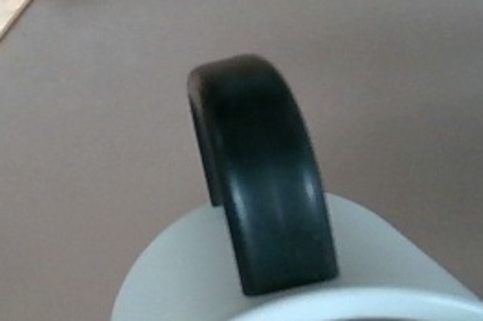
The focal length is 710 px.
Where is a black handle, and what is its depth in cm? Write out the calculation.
Location: (250, 132)
Opposite edges: (231, 59), (291, 286)
Apparent size = √((291 - 231)² + (286 - 59)²) = 235 px
Real size ≈ 4.1 cm
Depth = focal length · real size / apparent size = 710 · 4.1 / 235 = 12.4 cm
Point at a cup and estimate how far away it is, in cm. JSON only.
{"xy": [280, 281], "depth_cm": 11.8}
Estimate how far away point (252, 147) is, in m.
0.118
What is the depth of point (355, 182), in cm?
49.6
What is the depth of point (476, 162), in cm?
48.6
